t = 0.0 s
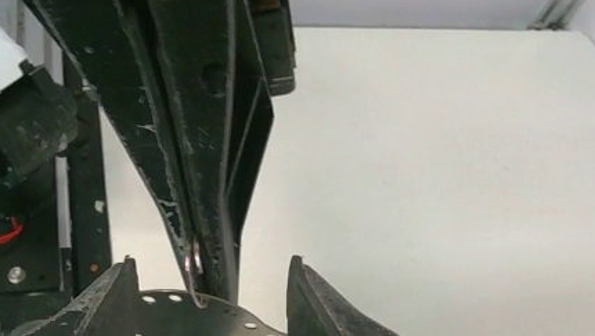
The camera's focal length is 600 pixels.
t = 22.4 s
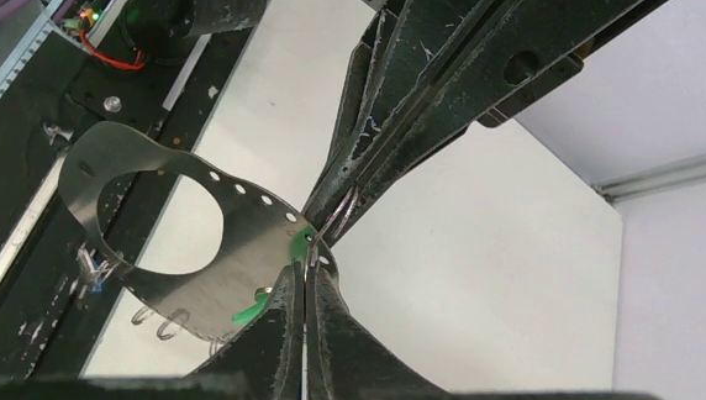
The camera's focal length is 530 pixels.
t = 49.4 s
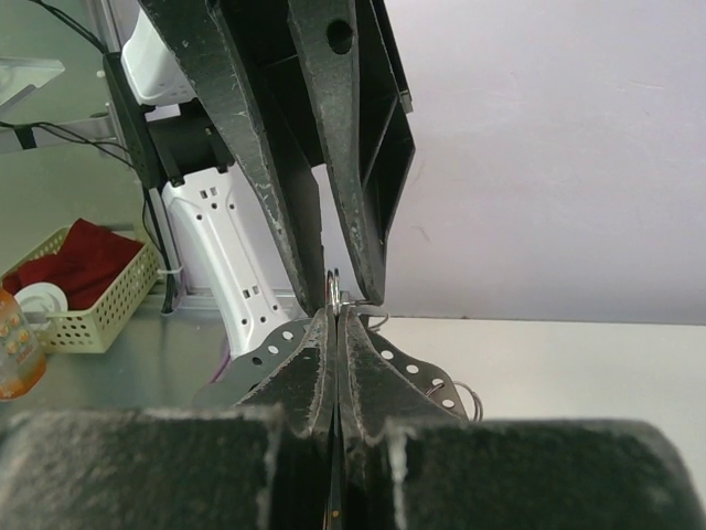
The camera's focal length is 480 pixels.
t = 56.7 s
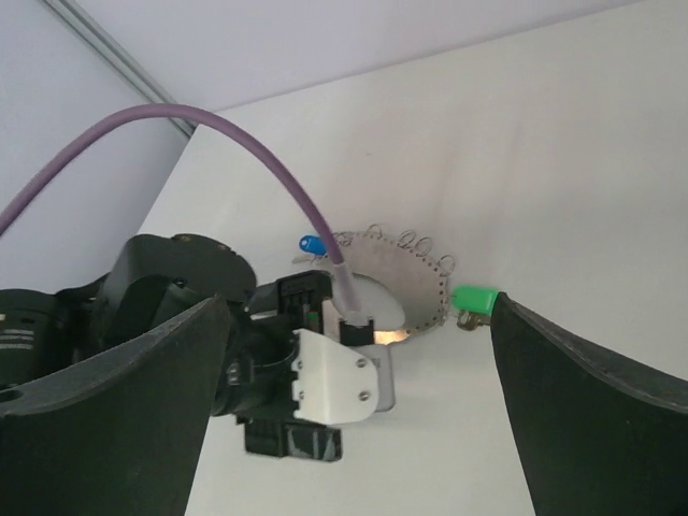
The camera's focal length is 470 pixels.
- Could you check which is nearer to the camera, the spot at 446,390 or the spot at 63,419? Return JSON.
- {"value": "spot at 63,419"}
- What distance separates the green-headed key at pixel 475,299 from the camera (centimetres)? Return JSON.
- {"value_cm": 41.2}
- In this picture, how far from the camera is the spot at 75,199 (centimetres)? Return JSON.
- {"value_cm": 80.6}
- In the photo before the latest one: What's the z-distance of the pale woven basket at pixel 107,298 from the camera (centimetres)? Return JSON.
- {"value_cm": 69.4}
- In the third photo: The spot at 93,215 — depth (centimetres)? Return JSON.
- {"value_cm": 89.5}
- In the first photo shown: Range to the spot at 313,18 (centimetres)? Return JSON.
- {"value_cm": 87.3}
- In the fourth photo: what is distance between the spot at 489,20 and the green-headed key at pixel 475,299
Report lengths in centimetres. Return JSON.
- {"value_cm": 39.8}
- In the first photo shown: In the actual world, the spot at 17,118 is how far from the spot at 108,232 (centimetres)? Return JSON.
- {"value_cm": 15.8}
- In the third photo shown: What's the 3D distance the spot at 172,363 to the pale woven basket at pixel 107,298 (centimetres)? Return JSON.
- {"value_cm": 14.1}
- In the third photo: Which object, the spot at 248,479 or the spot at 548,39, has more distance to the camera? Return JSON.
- {"value": "spot at 548,39"}
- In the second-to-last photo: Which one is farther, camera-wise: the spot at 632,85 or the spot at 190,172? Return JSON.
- {"value": "spot at 632,85"}
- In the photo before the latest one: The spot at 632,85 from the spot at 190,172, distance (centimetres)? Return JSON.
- {"value_cm": 55.1}
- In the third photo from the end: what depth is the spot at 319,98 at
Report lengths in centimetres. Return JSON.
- {"value_cm": 59.5}
